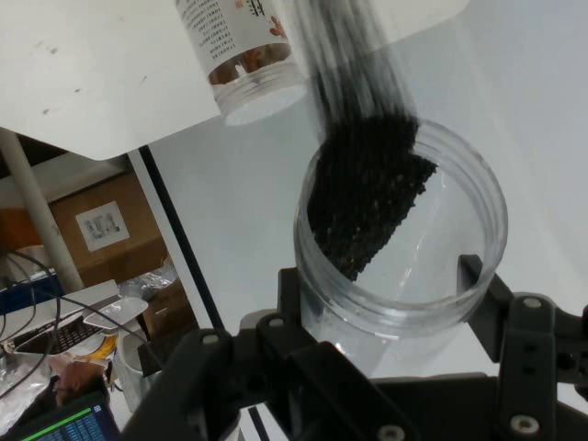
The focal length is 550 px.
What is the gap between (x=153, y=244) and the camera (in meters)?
1.333

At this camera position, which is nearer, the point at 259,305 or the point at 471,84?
the point at 471,84

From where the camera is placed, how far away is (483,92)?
1.013m

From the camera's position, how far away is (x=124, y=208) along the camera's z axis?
52.77 inches

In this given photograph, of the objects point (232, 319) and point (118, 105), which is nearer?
point (118, 105)

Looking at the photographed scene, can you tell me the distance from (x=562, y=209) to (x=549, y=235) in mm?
52

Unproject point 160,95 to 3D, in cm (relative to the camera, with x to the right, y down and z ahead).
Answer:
(-15.6, -14.6, 64.9)

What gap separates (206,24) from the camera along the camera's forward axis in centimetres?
36.5

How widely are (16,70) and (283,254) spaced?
73.6cm

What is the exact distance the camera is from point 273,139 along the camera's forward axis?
3.651 ft

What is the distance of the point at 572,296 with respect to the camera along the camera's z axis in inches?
40.97

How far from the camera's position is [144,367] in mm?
1925

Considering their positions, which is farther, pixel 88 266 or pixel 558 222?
pixel 88 266

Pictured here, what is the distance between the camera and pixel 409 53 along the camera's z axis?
1.027 m

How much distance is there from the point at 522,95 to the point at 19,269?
105.7 centimetres

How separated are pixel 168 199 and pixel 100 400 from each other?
391 millimetres

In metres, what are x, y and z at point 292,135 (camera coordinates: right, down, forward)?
(-0.005, -0.169, 1.106)
